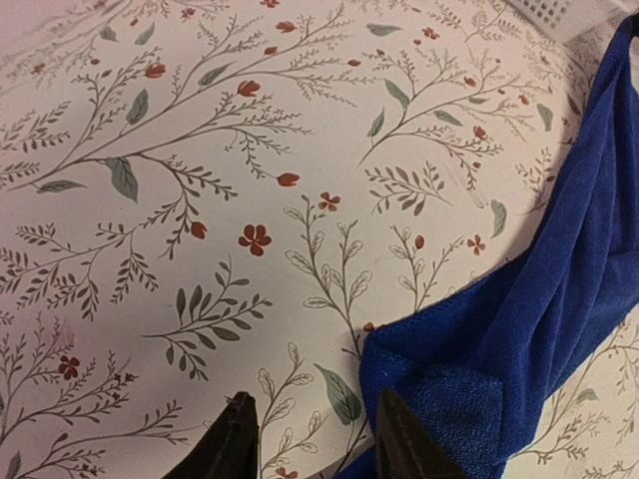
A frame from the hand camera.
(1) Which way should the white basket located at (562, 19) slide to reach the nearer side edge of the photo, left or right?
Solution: Right.
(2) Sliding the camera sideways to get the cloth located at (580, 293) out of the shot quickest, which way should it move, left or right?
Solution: Left.
